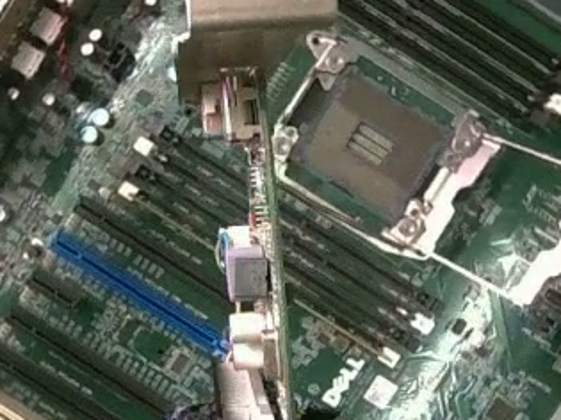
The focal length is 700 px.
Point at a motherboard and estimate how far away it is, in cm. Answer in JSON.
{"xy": [65, 342], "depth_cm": 32.9}
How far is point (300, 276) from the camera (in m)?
0.33
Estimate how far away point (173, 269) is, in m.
0.32
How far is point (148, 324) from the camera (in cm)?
33.2
